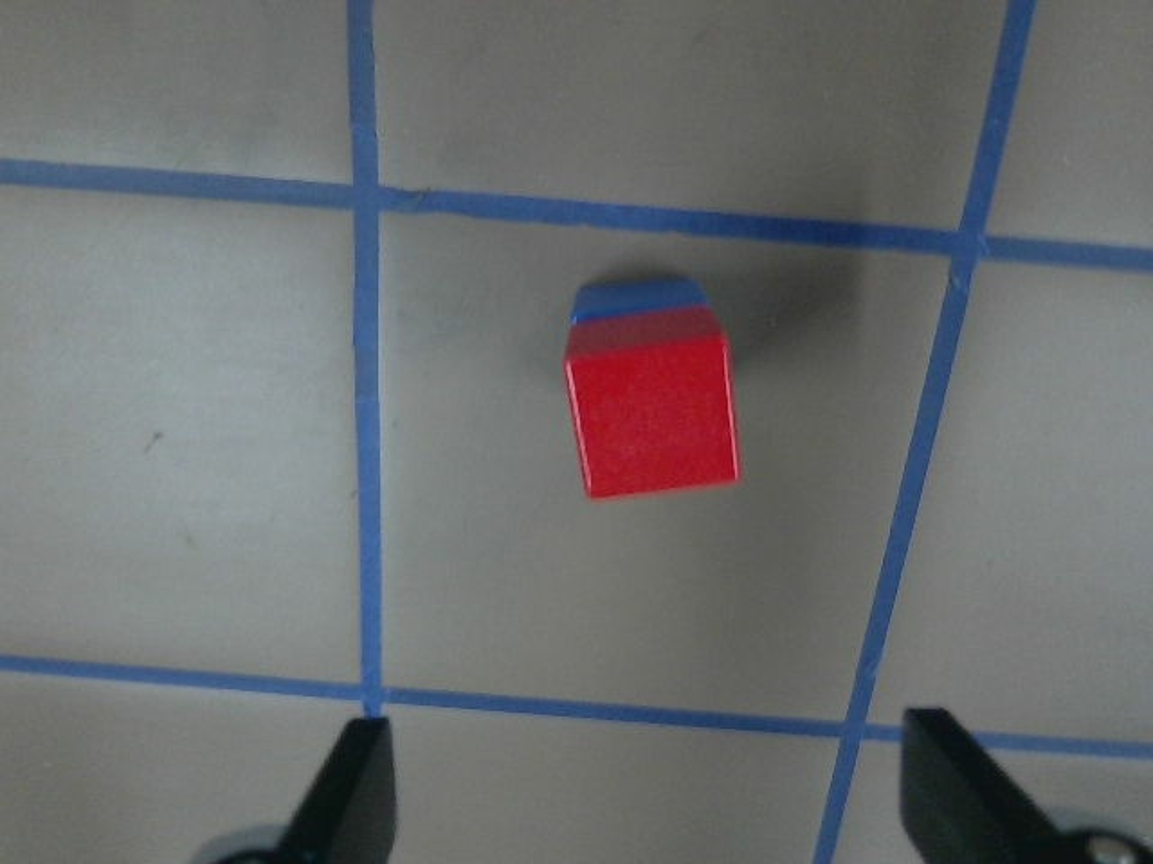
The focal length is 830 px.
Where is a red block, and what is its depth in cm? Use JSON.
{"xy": [651, 377], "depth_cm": 25.6}
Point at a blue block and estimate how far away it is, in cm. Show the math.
Location: (618, 297)
Edges: (574, 305), (699, 288)
Size in the image = sqrt((699 - 574)^2 + (305 - 288)^2) = 126 px
Real size: about 4.9 cm
Depth = focal length * real size / size in the image = 830 * 4.9 / 126 = 32.3 cm
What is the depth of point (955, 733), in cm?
13.3
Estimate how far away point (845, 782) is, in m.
0.421
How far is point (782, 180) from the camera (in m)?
0.321
